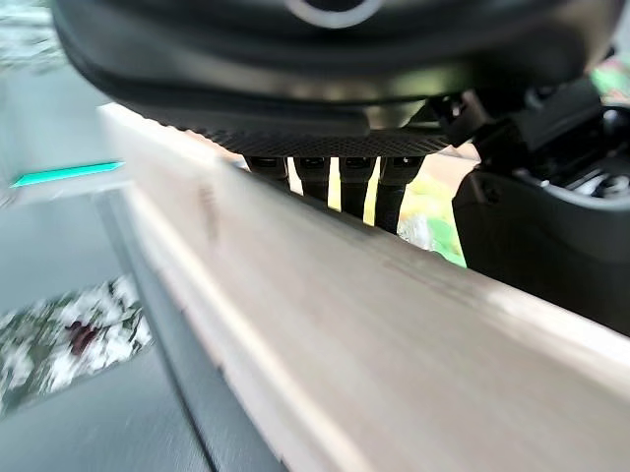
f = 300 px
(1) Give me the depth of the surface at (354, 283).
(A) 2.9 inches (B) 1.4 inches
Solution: (A)
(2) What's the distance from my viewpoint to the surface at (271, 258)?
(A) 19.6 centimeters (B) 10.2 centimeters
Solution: (B)
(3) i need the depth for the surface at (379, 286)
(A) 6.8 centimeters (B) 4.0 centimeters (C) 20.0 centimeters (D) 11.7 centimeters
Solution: (A)
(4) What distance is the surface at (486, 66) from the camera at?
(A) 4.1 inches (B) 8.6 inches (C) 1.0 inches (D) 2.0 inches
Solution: (D)
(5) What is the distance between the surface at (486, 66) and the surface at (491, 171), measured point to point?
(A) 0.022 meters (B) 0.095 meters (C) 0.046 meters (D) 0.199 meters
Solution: (A)
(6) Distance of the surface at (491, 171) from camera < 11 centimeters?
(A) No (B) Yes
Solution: (B)
